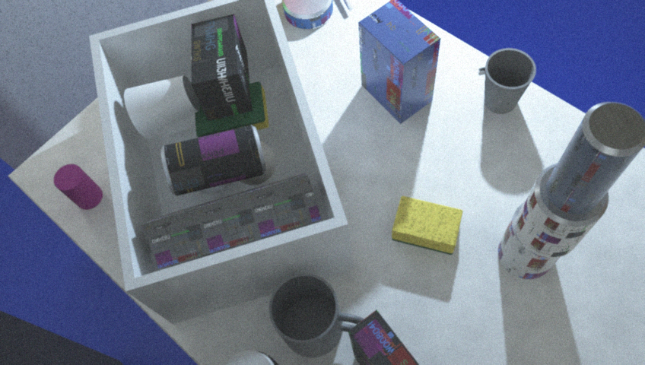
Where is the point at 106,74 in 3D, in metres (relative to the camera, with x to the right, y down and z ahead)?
(-0.294, -0.147, 0.821)

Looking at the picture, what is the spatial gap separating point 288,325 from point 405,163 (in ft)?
0.957

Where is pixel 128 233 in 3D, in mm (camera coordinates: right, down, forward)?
(-227, 59, 706)

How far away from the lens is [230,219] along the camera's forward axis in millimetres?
718

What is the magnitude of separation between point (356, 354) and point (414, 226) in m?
0.192

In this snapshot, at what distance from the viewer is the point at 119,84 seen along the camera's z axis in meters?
0.879

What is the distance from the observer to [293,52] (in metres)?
1.007

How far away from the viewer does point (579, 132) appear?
20.45 inches

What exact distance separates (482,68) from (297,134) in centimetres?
31.1

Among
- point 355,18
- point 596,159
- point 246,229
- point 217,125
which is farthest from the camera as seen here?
point 355,18

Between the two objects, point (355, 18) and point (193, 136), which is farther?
point (355, 18)

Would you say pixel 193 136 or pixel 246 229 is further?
pixel 193 136

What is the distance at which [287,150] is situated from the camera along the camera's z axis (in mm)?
925

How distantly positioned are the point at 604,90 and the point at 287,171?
1.397m

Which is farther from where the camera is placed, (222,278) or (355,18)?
(355,18)

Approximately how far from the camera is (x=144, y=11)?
1.471 metres

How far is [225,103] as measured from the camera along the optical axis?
807 millimetres

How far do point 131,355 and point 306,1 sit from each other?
1.146 meters

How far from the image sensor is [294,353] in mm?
796

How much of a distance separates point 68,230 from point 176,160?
27.7cm

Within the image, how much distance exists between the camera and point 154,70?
3.018ft

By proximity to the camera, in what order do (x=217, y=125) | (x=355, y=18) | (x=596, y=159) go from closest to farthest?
(x=596, y=159), (x=217, y=125), (x=355, y=18)

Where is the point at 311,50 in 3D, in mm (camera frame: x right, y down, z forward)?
(-18, -220, 1006)
